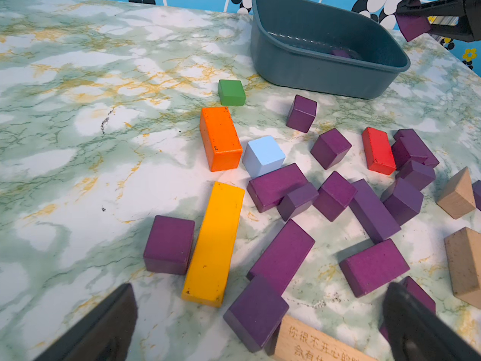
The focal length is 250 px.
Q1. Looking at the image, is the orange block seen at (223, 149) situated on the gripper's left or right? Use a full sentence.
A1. With respect to the fingers, the orange block seen at (223, 149) is located on the left.

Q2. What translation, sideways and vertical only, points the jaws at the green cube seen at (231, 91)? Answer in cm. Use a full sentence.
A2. To face the green cube seen at (231, 91) head-on, the hand should translate 2.9 centimeters to the left and 0.7 centimeters up.

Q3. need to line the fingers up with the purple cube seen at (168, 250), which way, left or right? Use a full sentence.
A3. Compared with the jaws, the purple cube seen at (168, 250) is off to the left.

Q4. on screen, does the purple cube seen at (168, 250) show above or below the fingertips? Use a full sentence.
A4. The purple cube seen at (168, 250) appears above the fingertips in the picture.

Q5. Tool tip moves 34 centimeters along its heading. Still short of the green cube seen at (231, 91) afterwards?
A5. No

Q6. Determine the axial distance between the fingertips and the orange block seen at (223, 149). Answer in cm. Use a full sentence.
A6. Measured along the approach axis, the fingertips are short of the orange block seen at (223, 149) by 15.5 centimeters.

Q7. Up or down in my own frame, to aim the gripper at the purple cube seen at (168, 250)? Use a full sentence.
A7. For pointing at the purple cube seen at (168, 250), the required vertical shift in the gripper's own frame is down.

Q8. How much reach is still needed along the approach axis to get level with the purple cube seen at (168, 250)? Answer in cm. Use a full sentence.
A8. The approach-axis offset between the TCP and the purple cube seen at (168, 250) is 6.6 centimeters.

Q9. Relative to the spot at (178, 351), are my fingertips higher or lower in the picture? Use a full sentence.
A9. The fingertips are higher in the picture.

